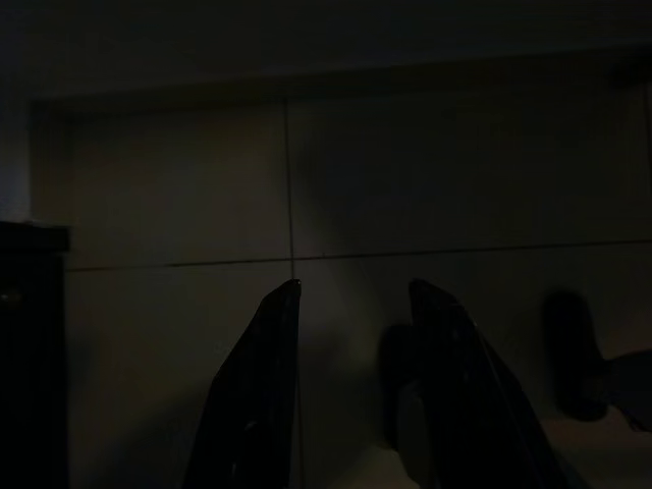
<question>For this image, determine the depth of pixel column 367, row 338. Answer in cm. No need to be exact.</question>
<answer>Roughly 64 centimetres</answer>
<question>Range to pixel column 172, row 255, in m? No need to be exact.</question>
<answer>Roughly 0.67 metres</answer>
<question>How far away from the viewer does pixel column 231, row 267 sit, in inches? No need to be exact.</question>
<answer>Roughly 26 inches</answer>
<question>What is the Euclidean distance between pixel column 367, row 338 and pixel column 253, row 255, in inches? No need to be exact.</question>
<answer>Roughly 9 inches</answer>
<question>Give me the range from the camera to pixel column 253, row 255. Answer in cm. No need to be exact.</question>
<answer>Roughly 66 centimetres</answer>
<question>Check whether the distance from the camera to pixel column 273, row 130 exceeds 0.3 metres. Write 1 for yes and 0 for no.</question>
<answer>1</answer>
